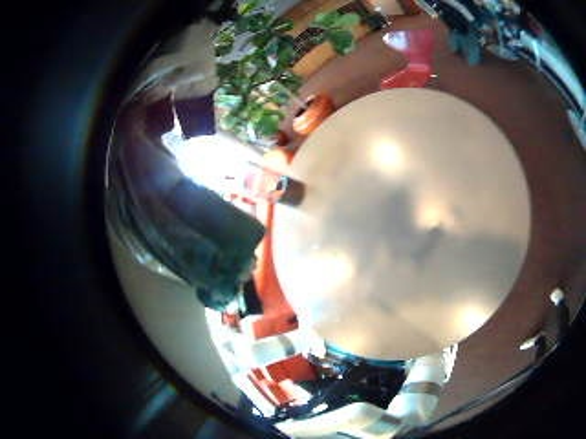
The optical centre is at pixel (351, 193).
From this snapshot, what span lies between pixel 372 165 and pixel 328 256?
0.30m

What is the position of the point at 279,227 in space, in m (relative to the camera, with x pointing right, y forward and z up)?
(-0.334, 0.577, -0.159)

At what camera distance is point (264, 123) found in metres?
0.98

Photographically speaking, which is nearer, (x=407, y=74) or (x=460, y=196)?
(x=460, y=196)

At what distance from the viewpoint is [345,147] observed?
0.48 meters

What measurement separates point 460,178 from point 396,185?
14.9 cm

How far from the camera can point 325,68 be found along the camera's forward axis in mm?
3840

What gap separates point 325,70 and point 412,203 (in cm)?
563.7

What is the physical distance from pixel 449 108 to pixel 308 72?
6511 mm

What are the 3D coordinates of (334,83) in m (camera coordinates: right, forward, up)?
(-0.423, 2.720, 2.640)

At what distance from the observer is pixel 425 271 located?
0.23 metres

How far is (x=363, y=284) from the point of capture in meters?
0.30

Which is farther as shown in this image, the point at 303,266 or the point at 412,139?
the point at 303,266

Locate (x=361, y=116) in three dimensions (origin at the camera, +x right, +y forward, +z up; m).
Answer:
(0.038, 0.490, 0.300)

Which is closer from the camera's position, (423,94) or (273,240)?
(423,94)

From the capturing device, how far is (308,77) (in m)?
4.52

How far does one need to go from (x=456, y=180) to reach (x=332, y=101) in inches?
77.06

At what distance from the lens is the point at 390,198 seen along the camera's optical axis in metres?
0.33

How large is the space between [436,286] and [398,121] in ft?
1.45

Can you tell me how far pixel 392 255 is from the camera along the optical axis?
28.3cm

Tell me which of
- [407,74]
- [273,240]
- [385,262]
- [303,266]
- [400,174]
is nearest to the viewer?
[385,262]

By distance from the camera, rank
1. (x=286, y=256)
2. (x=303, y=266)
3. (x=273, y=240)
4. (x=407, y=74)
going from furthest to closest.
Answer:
(x=407, y=74) → (x=273, y=240) → (x=286, y=256) → (x=303, y=266)

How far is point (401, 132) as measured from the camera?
36.4cm
